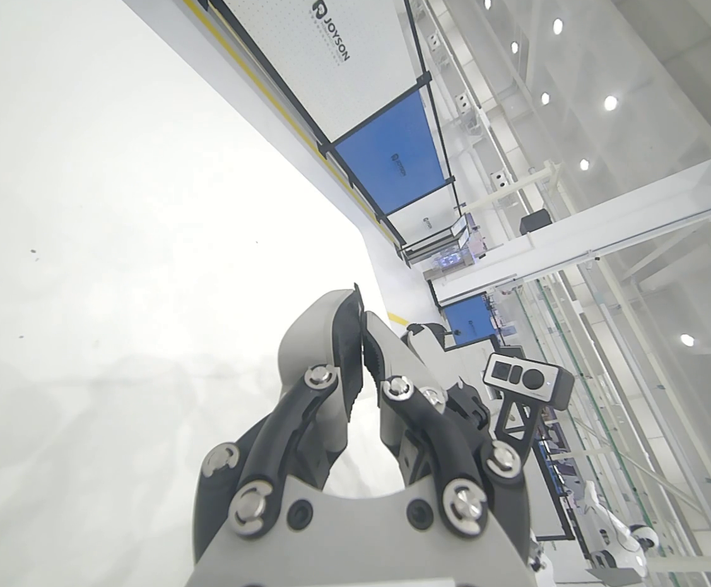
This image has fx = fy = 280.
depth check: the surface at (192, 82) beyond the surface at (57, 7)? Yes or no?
yes

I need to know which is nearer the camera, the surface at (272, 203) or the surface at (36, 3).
the surface at (36, 3)

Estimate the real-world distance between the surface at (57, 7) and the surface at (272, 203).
roughly 22.9 cm

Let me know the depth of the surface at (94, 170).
roughly 18.8 cm

